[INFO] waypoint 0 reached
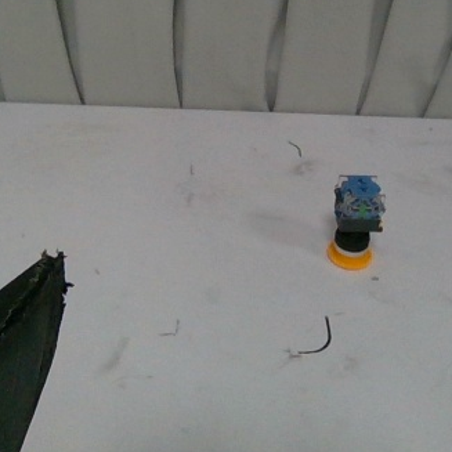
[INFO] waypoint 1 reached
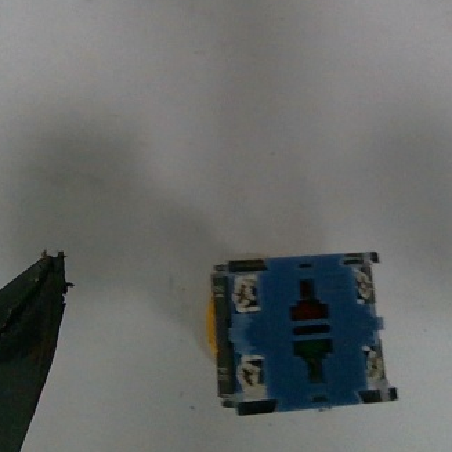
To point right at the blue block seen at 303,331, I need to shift 0.5 centimetres to the right and 1.8 centimetres down.
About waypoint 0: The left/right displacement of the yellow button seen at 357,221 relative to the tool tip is 8.9 centimetres to the right.
